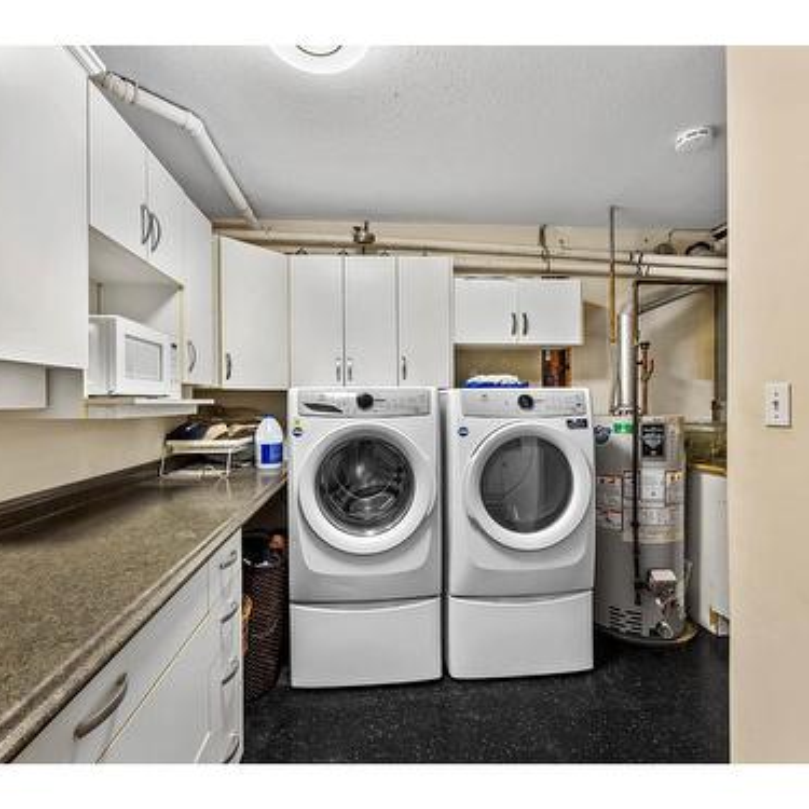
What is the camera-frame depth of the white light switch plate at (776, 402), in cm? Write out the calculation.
Edge pixels: (778, 381), (778, 428)
True span parallel to the image plane ≈ 10.3 cm
Apparent span = 428 − 381 = 47 px
Focal length ≈ 450 px
Depth = focal length × true span / apparent span = 450 × 10.3 / 47 = 98.6 cm
